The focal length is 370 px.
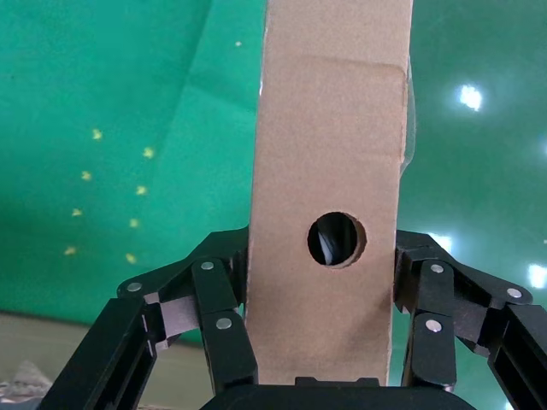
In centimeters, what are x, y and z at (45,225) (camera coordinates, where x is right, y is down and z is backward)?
(-28.9, 2.6, -49.0)

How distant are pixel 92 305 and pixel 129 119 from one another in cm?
25.3

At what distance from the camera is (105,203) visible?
0.510 metres

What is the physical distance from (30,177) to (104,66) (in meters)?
0.174

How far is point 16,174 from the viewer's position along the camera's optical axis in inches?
19.03

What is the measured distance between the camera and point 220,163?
1.825 feet

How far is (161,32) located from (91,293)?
37.0cm

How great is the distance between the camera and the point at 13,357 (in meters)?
0.420

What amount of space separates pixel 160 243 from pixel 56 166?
0.534ft

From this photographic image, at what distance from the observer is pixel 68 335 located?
0.473 m

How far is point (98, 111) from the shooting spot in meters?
0.511

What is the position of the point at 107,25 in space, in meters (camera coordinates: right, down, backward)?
(-0.223, -0.243, -0.516)

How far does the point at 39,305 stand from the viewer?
48.3cm

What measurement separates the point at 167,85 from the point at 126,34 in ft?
0.276

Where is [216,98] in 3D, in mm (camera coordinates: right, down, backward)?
(-83, -157, -559)

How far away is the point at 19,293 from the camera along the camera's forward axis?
478 millimetres

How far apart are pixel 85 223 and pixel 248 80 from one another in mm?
307

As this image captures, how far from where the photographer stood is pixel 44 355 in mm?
434
